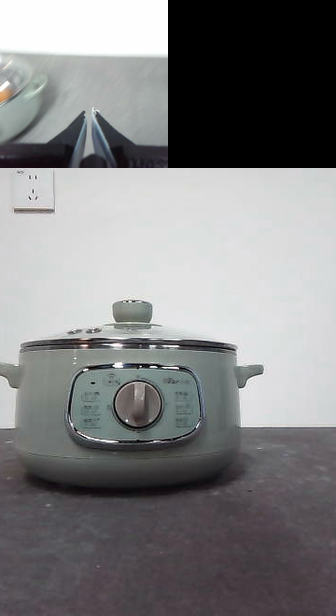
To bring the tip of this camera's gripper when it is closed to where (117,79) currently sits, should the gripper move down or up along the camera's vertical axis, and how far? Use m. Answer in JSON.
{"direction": "up", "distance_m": 0.042}

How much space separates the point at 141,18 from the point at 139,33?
66 mm

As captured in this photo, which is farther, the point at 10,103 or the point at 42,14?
the point at 42,14

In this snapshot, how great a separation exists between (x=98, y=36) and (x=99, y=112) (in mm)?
399

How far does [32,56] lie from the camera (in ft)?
2.664

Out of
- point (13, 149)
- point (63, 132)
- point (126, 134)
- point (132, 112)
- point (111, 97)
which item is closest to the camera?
point (13, 149)

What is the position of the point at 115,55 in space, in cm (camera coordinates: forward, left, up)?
(79.3, -16.2, 14.3)

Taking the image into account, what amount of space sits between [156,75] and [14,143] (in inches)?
22.50

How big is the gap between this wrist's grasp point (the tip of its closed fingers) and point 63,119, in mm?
379

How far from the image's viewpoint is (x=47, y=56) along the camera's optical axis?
80.8 centimetres

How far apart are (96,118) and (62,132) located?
30 millimetres

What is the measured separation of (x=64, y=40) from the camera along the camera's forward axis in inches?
31.16

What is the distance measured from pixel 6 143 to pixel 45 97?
19.1 centimetres

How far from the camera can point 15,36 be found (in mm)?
816

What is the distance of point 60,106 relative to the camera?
0.540m

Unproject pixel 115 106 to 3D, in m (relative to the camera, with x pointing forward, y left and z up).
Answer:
(0.529, -0.108, -0.076)

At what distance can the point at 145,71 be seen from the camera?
0.679 m

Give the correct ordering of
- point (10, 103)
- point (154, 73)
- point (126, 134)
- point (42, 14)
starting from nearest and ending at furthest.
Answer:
point (10, 103) → point (126, 134) → point (154, 73) → point (42, 14)

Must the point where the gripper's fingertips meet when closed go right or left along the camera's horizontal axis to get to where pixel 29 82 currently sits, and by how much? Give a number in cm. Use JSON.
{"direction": "left", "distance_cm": 14.9}

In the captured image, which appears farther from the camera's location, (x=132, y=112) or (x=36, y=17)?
(x=36, y=17)

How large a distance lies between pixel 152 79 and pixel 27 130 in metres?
0.499

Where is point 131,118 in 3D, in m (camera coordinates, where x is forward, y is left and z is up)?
(0.488, -0.148, -0.107)

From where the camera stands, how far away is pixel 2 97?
0.463m

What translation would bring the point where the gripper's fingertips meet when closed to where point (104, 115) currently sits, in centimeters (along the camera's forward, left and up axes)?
(36.6, -5.8, -7.6)

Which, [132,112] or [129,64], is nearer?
[132,112]

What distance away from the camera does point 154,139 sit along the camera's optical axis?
427mm

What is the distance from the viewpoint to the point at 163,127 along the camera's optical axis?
45.5 cm
